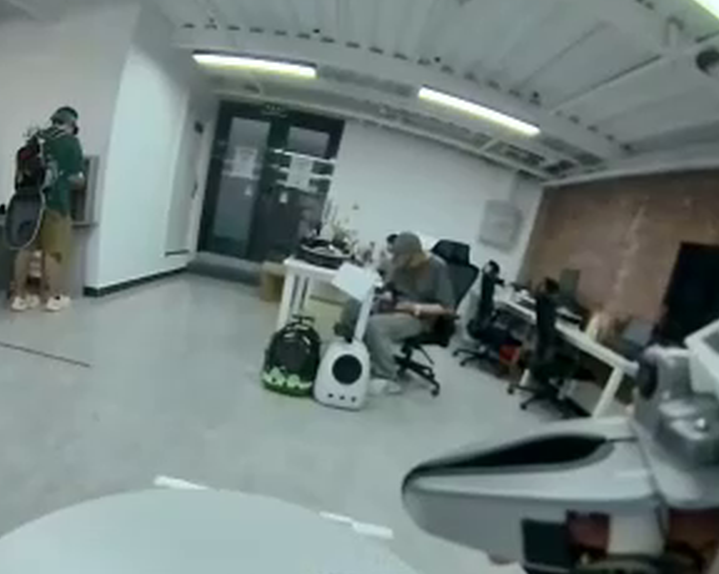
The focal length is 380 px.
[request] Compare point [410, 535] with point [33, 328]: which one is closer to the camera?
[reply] Point [410, 535]
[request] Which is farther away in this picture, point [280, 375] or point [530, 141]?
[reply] Point [530, 141]
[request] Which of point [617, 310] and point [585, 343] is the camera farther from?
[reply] Point [617, 310]
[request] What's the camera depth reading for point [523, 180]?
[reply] 5.17m
